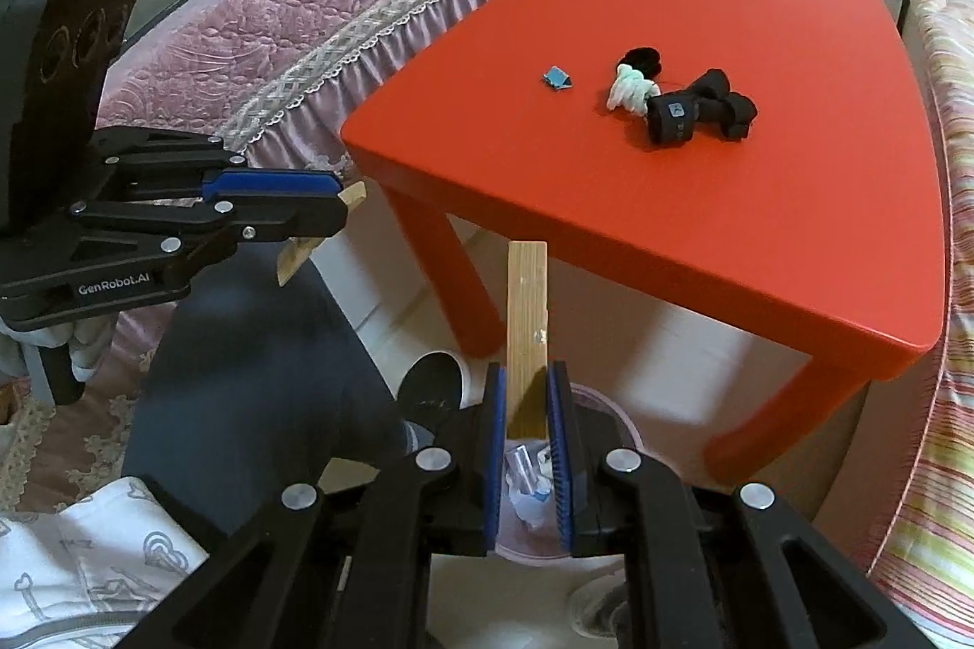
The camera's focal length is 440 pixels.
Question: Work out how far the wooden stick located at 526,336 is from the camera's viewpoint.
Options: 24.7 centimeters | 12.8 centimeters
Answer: 12.8 centimeters

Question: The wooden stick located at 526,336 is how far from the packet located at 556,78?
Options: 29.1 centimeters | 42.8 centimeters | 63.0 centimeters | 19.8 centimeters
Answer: 29.1 centimeters

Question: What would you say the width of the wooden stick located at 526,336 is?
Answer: 1.3 centimeters

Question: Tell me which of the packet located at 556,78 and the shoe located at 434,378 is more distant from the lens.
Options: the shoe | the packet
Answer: the shoe

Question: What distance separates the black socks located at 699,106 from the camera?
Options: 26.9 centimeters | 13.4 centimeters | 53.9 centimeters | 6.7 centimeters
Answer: 26.9 centimeters

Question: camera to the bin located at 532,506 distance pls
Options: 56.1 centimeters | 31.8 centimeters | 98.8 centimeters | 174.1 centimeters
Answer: 56.1 centimeters

